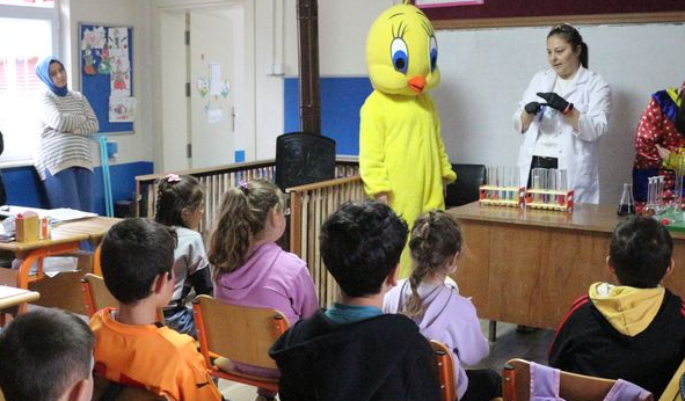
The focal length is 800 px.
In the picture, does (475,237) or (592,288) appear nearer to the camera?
(592,288)

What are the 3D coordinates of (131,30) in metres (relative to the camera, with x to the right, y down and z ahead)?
(-1.83, -1.48, 6.91)

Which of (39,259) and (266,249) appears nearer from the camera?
(266,249)

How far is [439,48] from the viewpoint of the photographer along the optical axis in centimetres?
550

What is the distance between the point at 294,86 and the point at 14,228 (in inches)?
120

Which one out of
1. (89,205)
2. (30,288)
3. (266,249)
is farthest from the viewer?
(89,205)

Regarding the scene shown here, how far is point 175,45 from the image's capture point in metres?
7.00

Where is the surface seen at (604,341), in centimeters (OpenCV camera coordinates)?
(64, 34, 200)

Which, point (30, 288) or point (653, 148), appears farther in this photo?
point (653, 148)

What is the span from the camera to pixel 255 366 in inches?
92.2

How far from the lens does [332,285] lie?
4429 mm

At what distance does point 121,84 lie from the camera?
6826 millimetres

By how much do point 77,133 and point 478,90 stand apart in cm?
290

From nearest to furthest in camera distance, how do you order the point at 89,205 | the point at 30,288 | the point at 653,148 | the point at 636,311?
1. the point at 636,311
2. the point at 30,288
3. the point at 653,148
4. the point at 89,205

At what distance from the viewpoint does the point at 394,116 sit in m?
4.44

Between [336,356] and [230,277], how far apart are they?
107 centimetres

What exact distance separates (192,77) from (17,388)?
6003mm

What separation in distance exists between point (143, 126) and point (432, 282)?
209 inches

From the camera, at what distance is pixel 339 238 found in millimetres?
1667

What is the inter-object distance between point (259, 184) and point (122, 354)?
103 centimetres

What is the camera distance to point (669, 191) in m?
4.04

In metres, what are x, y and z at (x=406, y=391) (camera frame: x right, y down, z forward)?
(0.12, 0.36, 1.54)

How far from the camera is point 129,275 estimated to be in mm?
1799
